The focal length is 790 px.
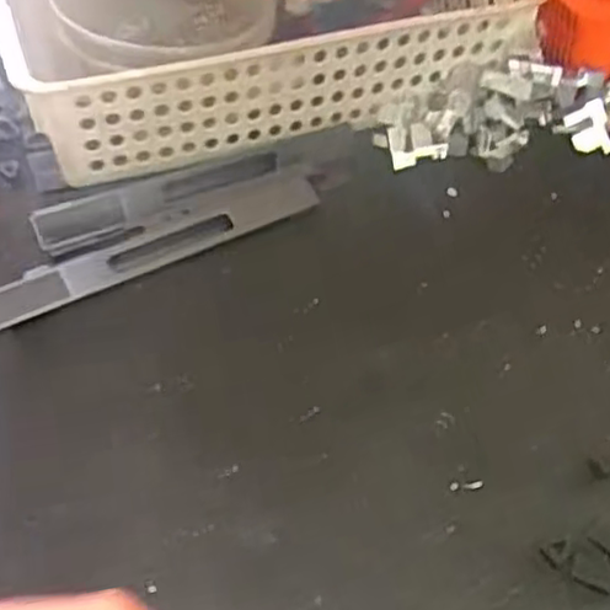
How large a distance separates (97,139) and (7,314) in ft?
0.395

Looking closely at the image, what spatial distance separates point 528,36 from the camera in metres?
0.530

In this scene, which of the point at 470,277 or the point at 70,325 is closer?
the point at 70,325

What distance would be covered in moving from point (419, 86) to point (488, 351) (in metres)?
0.201

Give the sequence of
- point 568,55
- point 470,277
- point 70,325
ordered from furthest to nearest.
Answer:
1. point 568,55
2. point 470,277
3. point 70,325

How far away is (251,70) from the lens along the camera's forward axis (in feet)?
1.546

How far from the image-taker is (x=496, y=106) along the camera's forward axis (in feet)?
1.769

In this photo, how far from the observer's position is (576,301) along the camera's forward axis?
0.459 m

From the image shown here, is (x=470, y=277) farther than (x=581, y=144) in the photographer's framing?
No

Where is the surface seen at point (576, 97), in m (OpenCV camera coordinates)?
(0.192, -0.146, 0.552)

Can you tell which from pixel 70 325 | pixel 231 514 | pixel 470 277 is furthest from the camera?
pixel 470 277

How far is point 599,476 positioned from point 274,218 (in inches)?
9.30

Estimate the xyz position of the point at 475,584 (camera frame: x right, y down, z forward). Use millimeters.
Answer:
(77, 127, 353)

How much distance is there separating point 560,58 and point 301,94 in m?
0.187

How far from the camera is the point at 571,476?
0.390 m

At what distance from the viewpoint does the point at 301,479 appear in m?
0.386

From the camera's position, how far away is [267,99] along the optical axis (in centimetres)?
49.5

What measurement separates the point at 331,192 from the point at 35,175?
18.7 centimetres

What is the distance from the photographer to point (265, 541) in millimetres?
363

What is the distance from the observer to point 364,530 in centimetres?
36.8

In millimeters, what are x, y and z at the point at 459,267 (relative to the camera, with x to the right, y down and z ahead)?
(94, -23, 478)

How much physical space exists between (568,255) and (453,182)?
0.090m

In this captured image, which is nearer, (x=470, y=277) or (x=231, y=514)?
(x=231, y=514)
